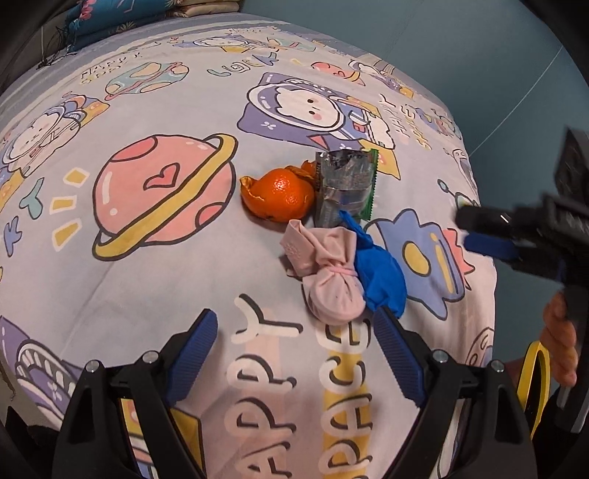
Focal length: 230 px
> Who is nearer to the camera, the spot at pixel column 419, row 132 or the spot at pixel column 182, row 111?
The spot at pixel column 182, row 111
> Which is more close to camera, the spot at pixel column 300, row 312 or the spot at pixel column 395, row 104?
The spot at pixel column 300, row 312
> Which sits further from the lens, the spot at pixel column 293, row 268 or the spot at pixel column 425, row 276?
The spot at pixel column 425, row 276
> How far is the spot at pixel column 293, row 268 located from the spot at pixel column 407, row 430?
Roughly 0.188 m
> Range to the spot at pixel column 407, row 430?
Roughly 0.139 m
